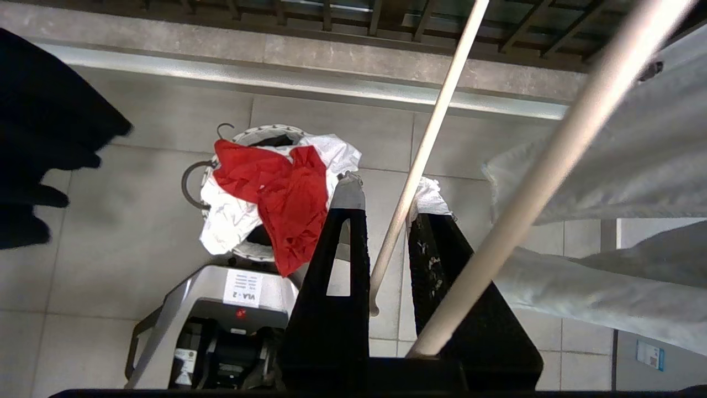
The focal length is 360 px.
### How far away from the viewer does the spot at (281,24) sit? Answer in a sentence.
The camera is separated from the spot at (281,24) by 99.2 cm.

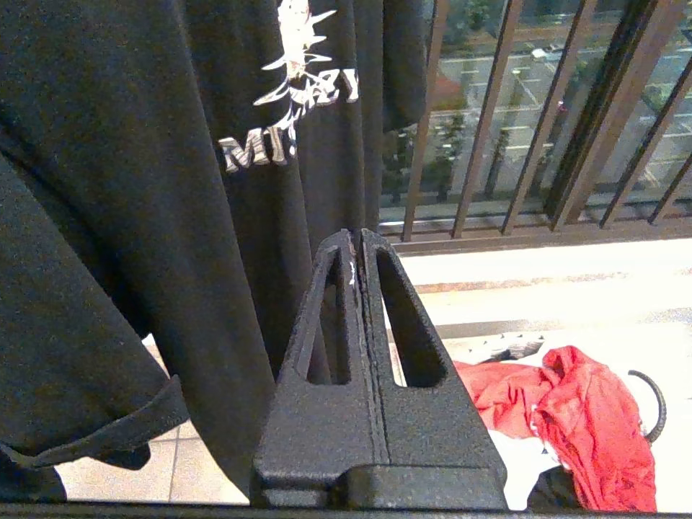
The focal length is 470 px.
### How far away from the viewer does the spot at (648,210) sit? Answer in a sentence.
The camera is separated from the spot at (648,210) by 124.7 cm.

